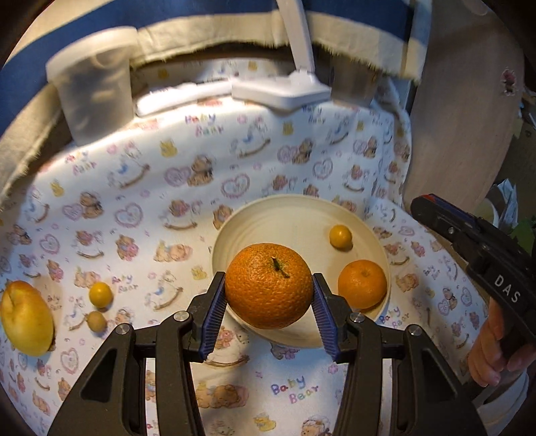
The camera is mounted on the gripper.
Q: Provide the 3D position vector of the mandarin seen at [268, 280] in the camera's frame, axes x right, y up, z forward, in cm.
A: (0.1, -2.6, 9.0)
